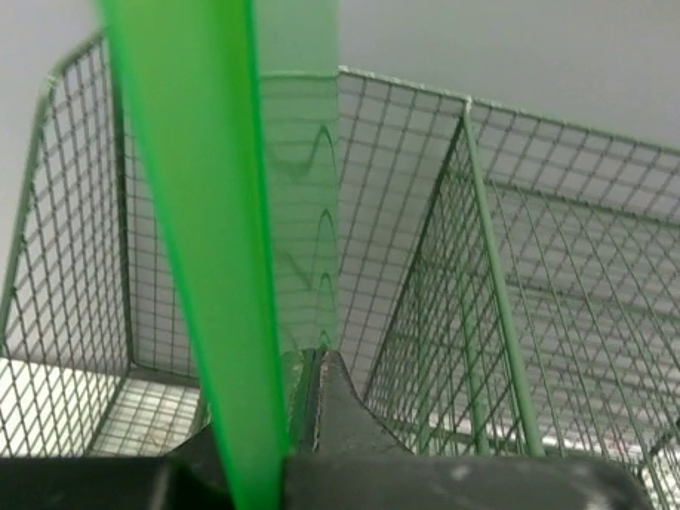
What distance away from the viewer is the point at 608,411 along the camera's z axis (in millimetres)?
433

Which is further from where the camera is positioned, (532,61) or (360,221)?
(360,221)

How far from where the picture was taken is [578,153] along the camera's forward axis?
1.090 feet

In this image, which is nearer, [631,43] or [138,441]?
[631,43]

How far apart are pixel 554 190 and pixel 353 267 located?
0.126 meters

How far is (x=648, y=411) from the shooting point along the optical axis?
1.416 ft

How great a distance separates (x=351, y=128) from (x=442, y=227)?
0.073 m

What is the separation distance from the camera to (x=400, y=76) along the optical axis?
1.016 ft

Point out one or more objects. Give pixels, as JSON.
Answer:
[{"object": "thin translucent green sheet", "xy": [203, 202]}]

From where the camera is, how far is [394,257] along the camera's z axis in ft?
1.177

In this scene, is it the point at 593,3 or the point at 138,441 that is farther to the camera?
the point at 138,441

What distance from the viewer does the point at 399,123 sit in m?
0.315

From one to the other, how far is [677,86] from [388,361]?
23.0 cm

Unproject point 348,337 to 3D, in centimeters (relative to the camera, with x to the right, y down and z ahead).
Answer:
(0.6, 5.7, 39.7)

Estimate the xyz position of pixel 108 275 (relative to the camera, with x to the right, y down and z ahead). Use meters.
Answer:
(-0.140, 0.012, 0.351)

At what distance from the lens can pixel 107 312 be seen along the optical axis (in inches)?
14.35

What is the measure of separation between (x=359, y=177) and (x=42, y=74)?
17.4cm

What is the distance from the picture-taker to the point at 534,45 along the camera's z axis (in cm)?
30.1
